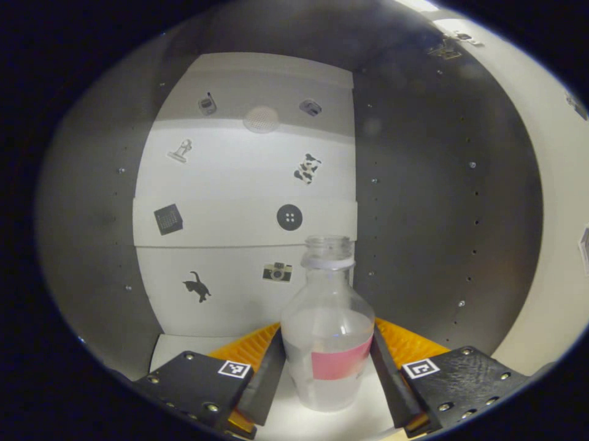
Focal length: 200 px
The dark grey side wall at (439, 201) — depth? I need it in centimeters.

~17.2 centimeters

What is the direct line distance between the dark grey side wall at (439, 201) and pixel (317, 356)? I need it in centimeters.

~20.6 centimeters

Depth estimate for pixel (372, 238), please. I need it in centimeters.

~29.0 centimeters

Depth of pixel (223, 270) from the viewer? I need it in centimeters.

~26.4 centimeters

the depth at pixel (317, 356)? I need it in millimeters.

~87 millimeters

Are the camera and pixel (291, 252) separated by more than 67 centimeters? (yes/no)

no

